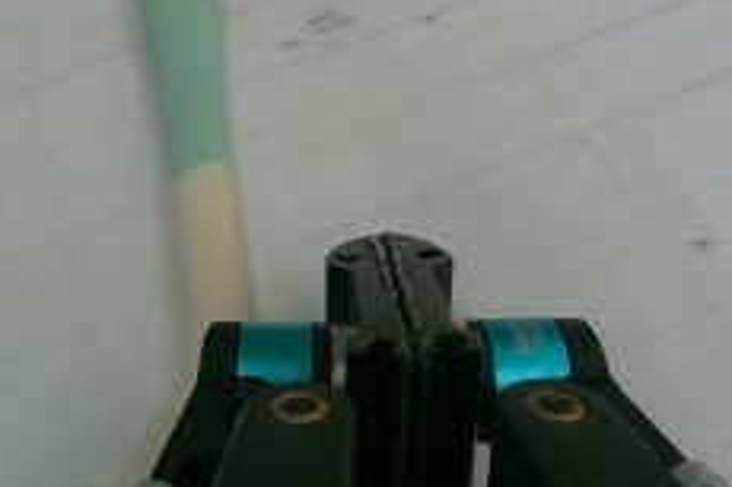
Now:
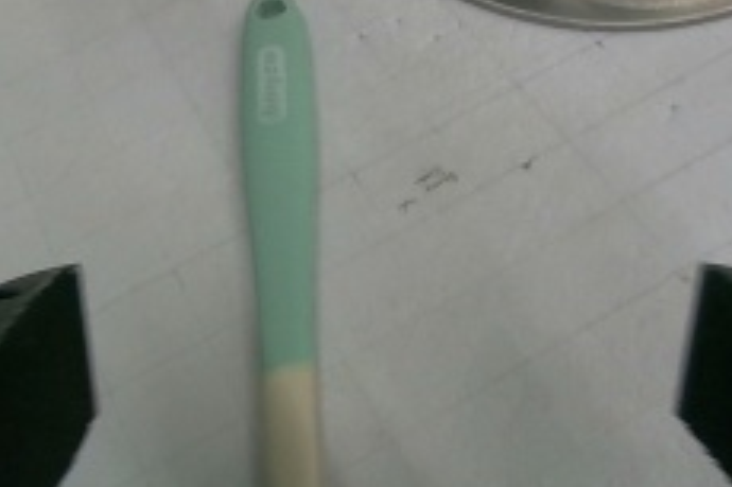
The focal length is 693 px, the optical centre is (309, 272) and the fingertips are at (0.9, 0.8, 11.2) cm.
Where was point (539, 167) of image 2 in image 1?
[442, 20]
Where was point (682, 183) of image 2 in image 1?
[596, 47]
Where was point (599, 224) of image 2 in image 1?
[497, 79]
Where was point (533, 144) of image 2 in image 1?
out of view
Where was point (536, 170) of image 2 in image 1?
[438, 23]
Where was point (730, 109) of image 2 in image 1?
out of view
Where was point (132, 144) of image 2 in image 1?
out of view
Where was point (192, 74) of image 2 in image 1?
out of view
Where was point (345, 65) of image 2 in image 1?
out of view
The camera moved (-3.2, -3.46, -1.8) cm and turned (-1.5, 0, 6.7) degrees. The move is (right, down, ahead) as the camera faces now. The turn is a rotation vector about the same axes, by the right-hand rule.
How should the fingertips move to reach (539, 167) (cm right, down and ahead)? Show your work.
In image 1: (442, 20)
Lens distortion: small
Without the rotation = (442, 20) rotated by (1.5, 0, -6.7) degrees = (412, -15)
Parallax in y = -15 - 167 = -182 px
Pixels from centre = -15 - 272 = -287 px
Depth = (focal length * move down - pixels from centre * move ahead) / parallax = (693 * (-3.46) - (-287) * (-1.8)) / (-182) = (-2397.78 - 516.6) / (-182) = -2914.38 / (-182) = 16.0 cm
Right of the camera = (x - centre x) * depth / focal length = (539 - 309) * 16.0 / 693 = 5.3 cm
Down from the camera = (y - centre y) * depth / focal length = (167 - 272) * 16.0 / 693 = -2.4 cm
Offset = (right, down, depth) - fingertips = (5.3, -2.4, 16.0) - (0.9, 0.8, 11.2) = (4.4, -3.2, 4.8) cm
Between the fingers? no
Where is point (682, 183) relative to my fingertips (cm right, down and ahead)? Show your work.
In image 1: (596, 47)
Lens distortion: small
Without the rotation = (596, 47) rotated by (1.5, 0, -6.7) degrees = (569, -6)
Parallax in y = -6 - 183 = -189 px
Pixels from centre = -6 - 272 = -278 px
Depth = (focal length * move down - pixels from centre * move ahead) / parallax = (693 * (-3.46) - (-278) * (-1.8)) / (-189) = (-2397.78 - 500.4) / (-189) = -2898.18 / (-189) = 15.3 cm
Right of the camera = (x - centre x) * depth / focal length = (682 - 309) * 15.3 / 693 = 8.2 cm
Down from the camera = (y - centre y) * depth / focal length = (183 - 272) * 15.3 / 693 = -2.0 cm
Offset = (right, down, depth) - fingertips = (8.2, -2.0, 15.3) - (0.9, 0.8, 11.2) = (7.3, -2.8, 4.1) cm
Between the fingers? no
